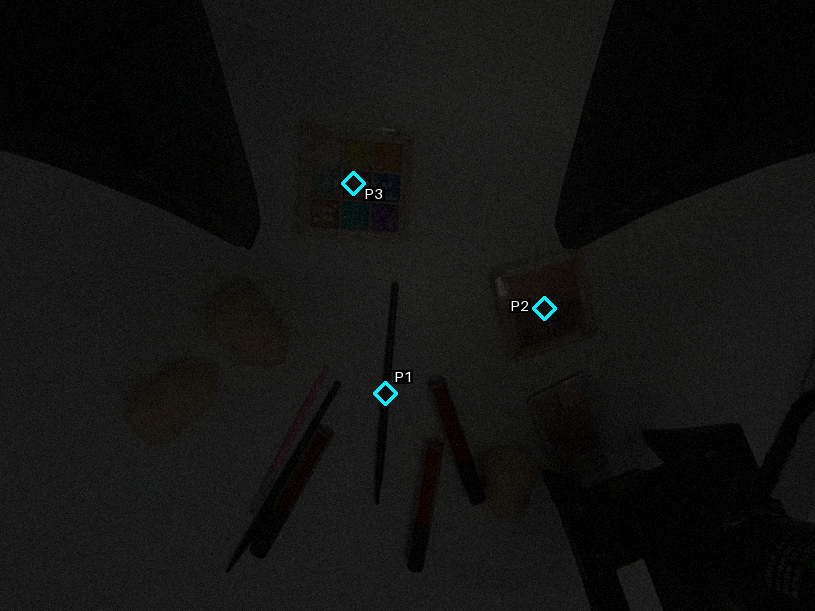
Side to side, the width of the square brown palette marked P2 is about 7.0 cm.
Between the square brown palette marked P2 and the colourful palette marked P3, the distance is 16.0 cm.
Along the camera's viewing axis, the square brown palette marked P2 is 35.9 cm out.
